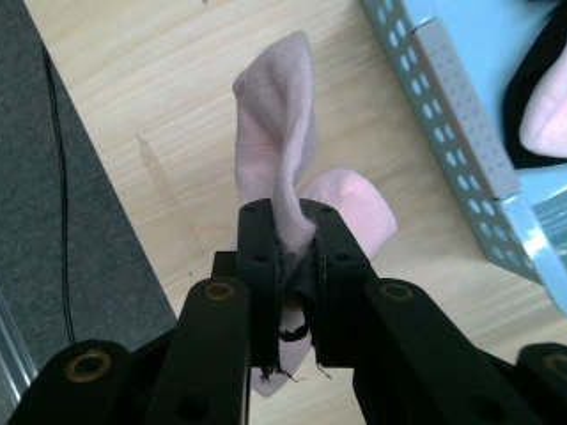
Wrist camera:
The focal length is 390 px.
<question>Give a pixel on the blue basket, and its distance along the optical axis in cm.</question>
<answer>(443, 107), 17 cm</answer>
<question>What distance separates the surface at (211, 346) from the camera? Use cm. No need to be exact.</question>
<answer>Roughly 6 cm.</answer>
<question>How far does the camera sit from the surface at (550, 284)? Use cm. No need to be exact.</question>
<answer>Roughly 17 cm.</answer>
